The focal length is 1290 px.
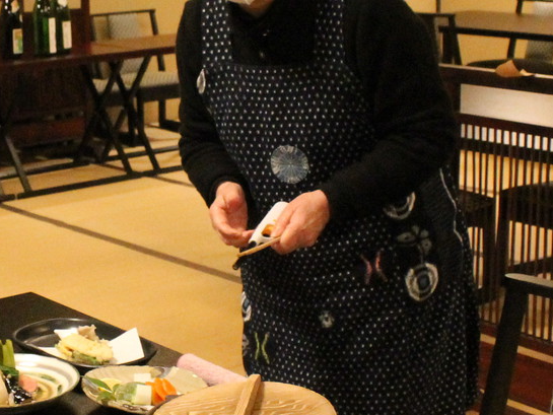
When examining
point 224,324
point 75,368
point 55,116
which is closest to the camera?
point 75,368

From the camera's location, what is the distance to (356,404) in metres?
1.83

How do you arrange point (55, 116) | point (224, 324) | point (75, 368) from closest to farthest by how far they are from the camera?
point (75, 368), point (224, 324), point (55, 116)

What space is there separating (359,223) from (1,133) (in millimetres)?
4525

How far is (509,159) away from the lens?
10.6ft

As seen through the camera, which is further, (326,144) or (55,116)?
(55,116)

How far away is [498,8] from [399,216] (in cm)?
748

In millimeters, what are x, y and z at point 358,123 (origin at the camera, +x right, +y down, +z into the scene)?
(107, -112, 1729)

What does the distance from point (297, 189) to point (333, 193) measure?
3.9 inches

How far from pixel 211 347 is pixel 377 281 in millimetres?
2066

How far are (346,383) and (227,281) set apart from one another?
107 inches

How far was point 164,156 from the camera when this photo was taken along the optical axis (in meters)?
6.77

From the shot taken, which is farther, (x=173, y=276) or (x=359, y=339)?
(x=173, y=276)

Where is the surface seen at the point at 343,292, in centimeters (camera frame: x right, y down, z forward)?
(9, 11, 179)

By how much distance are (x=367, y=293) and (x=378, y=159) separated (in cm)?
20

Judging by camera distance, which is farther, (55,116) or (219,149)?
(55,116)

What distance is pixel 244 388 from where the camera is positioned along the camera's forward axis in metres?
1.21

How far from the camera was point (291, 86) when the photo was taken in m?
1.73

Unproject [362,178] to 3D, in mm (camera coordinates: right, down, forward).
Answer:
(108, -38, 1676)

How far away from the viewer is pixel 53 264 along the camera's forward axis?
15.3ft

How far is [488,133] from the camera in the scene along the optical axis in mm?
3288

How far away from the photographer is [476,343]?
6.55 ft

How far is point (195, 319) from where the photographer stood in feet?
13.3
